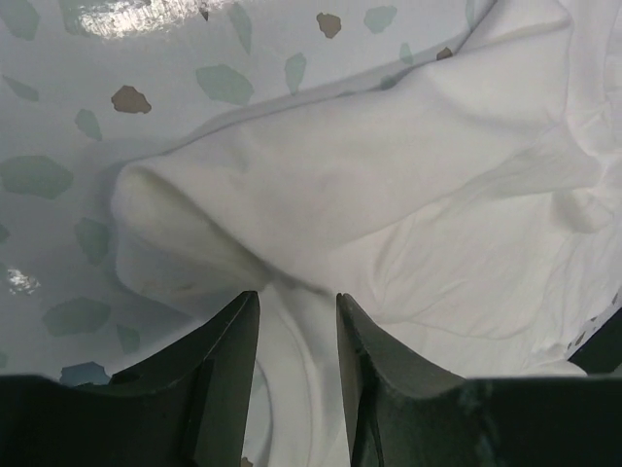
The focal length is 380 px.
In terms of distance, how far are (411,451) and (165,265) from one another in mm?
114

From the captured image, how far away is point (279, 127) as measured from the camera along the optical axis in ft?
0.462

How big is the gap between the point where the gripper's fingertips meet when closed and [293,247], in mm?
22

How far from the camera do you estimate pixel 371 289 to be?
0.643 feet

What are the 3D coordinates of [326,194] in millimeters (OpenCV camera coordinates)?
(4, -17, 155)

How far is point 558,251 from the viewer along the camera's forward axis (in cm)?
31.1

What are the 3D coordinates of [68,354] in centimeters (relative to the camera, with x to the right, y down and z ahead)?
(-9.0, 4.3, 13.6)

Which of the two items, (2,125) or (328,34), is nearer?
(2,125)

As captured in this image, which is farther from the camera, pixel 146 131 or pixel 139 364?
pixel 146 131

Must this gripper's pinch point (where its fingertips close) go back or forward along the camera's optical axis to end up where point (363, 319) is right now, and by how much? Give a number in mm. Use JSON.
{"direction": "back", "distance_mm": 37}

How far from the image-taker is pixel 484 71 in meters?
0.178

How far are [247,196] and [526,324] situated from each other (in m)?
0.294

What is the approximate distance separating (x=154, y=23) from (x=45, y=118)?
0.043m

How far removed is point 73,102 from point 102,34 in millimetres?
22

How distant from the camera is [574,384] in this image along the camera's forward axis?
34 millimetres

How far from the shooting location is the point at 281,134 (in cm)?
14.1

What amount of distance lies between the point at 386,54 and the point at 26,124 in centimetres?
13.3

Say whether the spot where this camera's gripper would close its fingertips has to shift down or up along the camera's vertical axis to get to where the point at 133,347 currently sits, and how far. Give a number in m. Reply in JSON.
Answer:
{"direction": "down", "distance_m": 0.019}

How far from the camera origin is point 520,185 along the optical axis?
23.6cm

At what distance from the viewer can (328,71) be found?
151 mm

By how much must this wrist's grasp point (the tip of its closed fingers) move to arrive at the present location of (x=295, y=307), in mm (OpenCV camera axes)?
(-2, 10, 33)

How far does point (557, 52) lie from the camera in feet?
0.652

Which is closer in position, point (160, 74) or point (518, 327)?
point (160, 74)

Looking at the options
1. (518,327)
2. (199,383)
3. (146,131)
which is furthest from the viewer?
(518,327)

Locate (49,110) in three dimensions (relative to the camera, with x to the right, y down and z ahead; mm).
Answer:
(-78, -37, 109)

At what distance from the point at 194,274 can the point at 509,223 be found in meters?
0.210

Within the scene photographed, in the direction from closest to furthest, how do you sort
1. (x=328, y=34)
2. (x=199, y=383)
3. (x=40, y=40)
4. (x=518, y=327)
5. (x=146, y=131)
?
(x=199, y=383) → (x=40, y=40) → (x=146, y=131) → (x=328, y=34) → (x=518, y=327)
